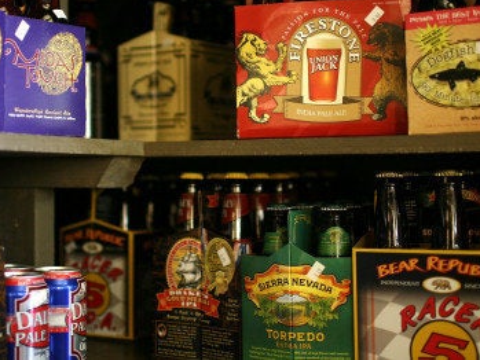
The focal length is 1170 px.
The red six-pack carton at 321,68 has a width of 0.19 meters.
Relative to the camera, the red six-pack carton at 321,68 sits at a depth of 1.32 meters.
